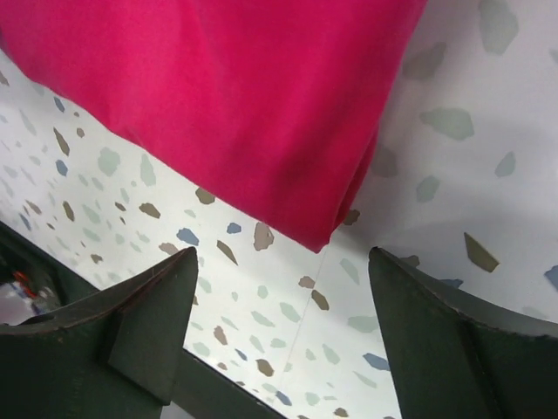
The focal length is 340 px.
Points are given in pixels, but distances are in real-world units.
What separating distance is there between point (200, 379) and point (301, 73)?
296mm

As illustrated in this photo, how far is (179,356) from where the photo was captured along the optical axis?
0.402ft

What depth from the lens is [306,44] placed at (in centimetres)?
9.5

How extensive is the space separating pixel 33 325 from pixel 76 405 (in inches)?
0.72

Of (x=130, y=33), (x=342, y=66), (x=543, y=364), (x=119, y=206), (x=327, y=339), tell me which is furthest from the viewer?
(x=119, y=206)

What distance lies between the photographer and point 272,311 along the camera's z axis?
0.211 m

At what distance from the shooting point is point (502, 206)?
4.57 inches

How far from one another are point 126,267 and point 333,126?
237 millimetres

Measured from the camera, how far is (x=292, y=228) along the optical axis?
0.129 metres

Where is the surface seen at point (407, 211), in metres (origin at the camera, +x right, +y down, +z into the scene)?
(0.048, -0.001, 0.134)

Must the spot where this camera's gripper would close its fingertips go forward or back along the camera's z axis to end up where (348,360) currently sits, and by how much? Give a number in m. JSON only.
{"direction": "forward", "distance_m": 0.048}

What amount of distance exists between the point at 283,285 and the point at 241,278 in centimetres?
3.0

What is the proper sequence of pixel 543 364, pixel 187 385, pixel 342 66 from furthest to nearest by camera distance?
pixel 187 385
pixel 342 66
pixel 543 364

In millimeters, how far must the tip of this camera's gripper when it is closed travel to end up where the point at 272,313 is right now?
76

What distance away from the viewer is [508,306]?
0.436 ft

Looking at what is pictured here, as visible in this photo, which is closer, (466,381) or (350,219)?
(466,381)

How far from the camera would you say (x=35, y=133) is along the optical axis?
24.7 centimetres

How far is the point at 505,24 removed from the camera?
0.305ft

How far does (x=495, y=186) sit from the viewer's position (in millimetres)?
114

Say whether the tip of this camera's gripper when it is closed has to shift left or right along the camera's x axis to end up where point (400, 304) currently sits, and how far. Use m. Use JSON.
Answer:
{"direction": "right", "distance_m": 0.038}

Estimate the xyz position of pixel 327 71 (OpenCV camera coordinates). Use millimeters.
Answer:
(12, -40, 96)

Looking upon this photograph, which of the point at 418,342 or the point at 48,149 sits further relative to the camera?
the point at 48,149

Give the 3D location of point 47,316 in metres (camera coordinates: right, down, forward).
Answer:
(-0.055, 0.023, 0.078)

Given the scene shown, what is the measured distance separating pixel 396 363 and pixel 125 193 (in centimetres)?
19.4

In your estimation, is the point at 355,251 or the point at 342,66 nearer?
the point at 342,66

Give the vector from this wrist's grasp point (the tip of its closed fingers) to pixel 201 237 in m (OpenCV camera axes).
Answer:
(-0.050, -0.004, 0.059)

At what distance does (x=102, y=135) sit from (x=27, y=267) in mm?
266
